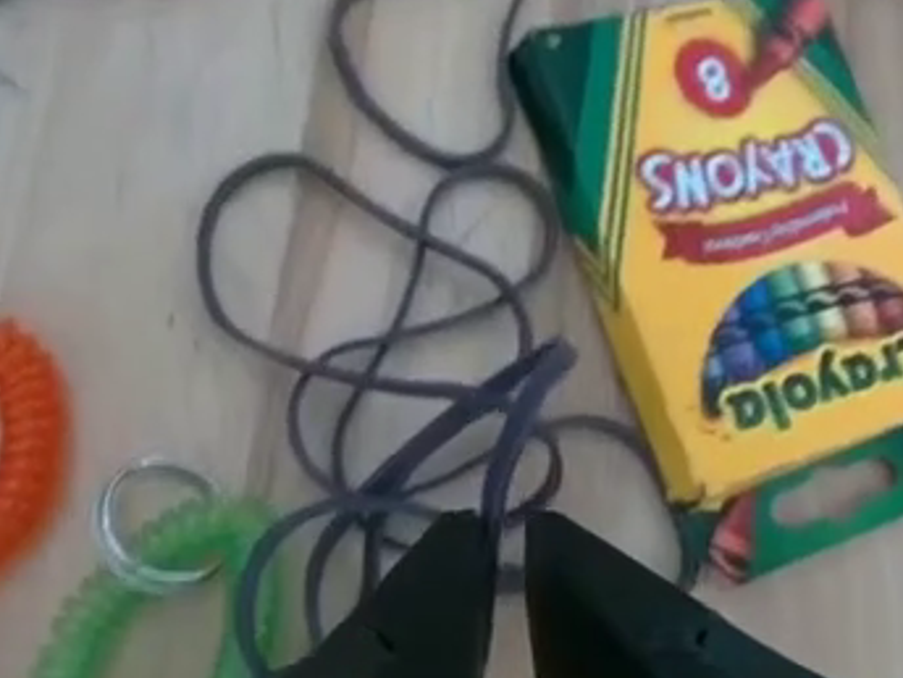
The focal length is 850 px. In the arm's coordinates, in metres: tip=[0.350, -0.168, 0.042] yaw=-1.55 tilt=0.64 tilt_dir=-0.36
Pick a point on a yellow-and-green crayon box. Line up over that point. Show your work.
Yellow-and-green crayon box: pixel (725, 193)
Where the gripper would land: (419, 554)
Error right in the image ≈ 0.058 m
Error up in the image ≈ 0.070 m
Image right, in the arm's axes = (cos(yaw), sin(yaw)) = (cos(-1.55), sin(-1.55)) = (0.021, -1.000)
Image up, in the arm's axes = (-sin(yaw), cos(yaw)) = (1.000, 0.021)
Move = error right × image right + error up × image up = 0.058 × (0.021, -1.000) + 0.070 × (1.000, 0.021) = (0.071, -0.057) m
Target = tip + move = (0.350, -0.168) + (0.071, -0.057) = (0.421, -0.225) m
Length of the move = √(0.071² + (-0.057)²) = 0.091 m
Lined up before moving (within 0.02 m)? 0.091 ≥ 0.02, so no
